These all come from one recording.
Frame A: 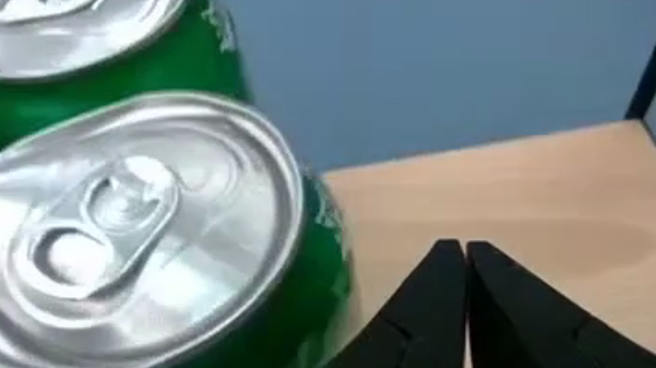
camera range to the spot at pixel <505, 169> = 25.1 cm
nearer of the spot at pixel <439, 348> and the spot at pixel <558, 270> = the spot at pixel <439, 348>
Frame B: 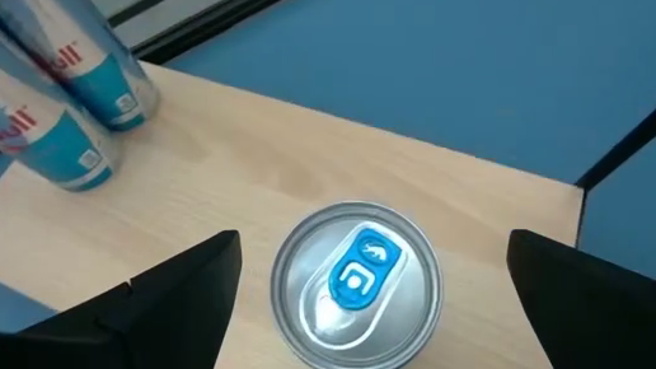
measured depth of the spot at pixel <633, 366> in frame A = 5.9 cm
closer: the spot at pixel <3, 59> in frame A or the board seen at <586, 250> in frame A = the spot at pixel <3, 59> in frame A
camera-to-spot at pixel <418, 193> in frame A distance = 24.7 cm
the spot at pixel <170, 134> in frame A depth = 10.3 cm
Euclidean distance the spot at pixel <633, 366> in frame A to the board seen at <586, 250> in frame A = 17.8 cm
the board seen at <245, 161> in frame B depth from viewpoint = 32.1 cm
